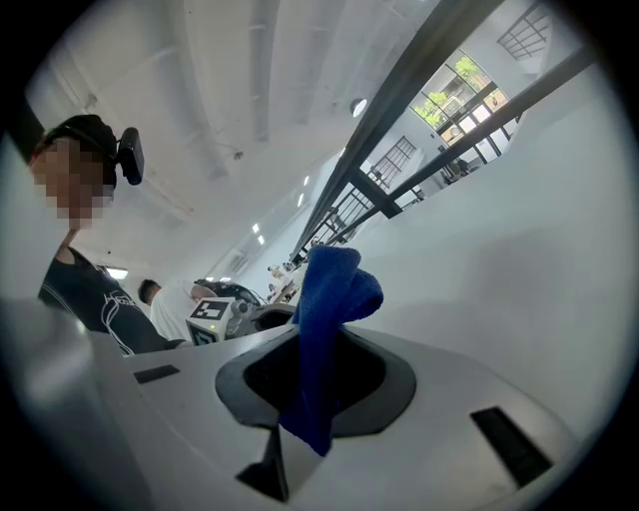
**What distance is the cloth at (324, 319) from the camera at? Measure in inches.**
The depth of the cloth at (324, 319) is 3.7 in.

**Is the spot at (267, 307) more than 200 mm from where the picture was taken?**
yes

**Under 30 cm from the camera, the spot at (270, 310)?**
yes

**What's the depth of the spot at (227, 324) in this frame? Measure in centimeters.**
From the lens, the spot at (227, 324) is about 20.5 cm away.

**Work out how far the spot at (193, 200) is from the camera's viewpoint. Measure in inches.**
The estimated depth of the spot at (193, 200) from the camera is 108.6 in.

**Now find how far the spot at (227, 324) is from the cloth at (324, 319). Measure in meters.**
A straight line from the cloth at (324, 319) to the spot at (227, 324) would be 0.200 m long.

